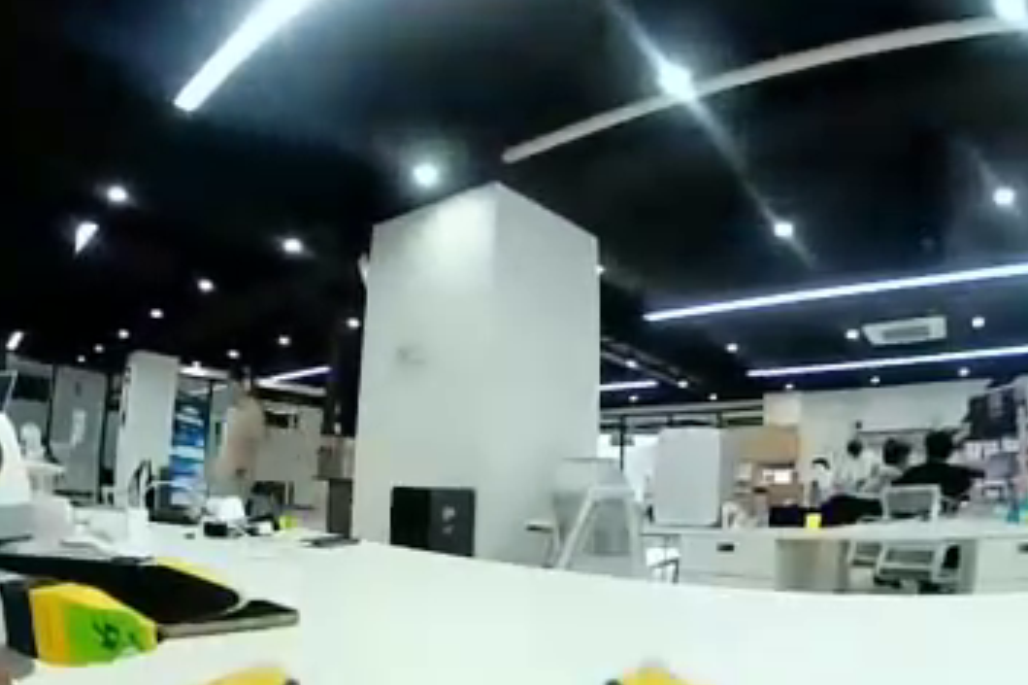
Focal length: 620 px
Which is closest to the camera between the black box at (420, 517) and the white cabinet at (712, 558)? the white cabinet
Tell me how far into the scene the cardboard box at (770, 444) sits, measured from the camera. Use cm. 260 centimeters
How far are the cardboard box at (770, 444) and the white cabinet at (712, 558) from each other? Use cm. 79 centimeters
